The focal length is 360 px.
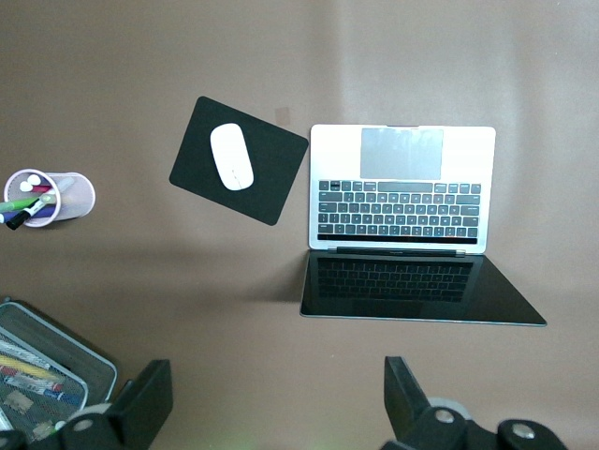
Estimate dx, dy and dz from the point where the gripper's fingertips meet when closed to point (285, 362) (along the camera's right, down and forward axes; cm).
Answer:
(-2.0, 18.5, 50.9)

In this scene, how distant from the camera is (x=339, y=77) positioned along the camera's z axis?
1.971 ft

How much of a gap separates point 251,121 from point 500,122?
16.31 inches

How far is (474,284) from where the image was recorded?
0.519 m

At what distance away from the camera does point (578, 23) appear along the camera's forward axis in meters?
0.566

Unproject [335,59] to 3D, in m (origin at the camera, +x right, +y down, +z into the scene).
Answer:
(0.055, -0.280, 0.597)

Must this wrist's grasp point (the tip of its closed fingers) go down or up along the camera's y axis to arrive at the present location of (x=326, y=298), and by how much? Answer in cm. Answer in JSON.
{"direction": "down", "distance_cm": 3.0}

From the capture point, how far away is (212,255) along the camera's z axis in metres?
0.656

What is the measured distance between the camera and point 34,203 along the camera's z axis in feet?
1.886

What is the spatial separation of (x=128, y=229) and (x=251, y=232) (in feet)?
0.745

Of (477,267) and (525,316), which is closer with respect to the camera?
(525,316)

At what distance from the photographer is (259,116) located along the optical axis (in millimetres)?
618

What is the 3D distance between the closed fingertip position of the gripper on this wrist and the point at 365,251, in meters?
0.484

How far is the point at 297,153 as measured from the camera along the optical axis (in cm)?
62.1

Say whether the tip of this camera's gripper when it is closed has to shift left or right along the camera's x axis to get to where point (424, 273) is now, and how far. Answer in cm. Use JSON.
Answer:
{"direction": "right", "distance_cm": 19.8}

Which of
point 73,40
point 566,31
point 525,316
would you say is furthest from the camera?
point 73,40

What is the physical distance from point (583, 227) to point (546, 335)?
0.197 metres

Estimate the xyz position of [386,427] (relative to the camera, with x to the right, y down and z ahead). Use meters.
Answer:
(0.157, 0.372, 0.677)

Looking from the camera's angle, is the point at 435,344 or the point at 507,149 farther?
the point at 435,344

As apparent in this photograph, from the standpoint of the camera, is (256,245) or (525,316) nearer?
(525,316)

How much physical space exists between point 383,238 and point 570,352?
39.1cm

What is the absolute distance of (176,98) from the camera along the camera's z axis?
622 mm

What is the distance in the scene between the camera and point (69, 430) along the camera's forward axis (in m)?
0.101

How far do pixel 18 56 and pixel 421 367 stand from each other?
902 millimetres

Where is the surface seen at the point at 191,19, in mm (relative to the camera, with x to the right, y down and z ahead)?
(-186, -351, 603)

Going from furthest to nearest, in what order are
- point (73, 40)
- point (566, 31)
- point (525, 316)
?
point (73, 40), point (566, 31), point (525, 316)

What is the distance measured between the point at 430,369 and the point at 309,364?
0.222 m
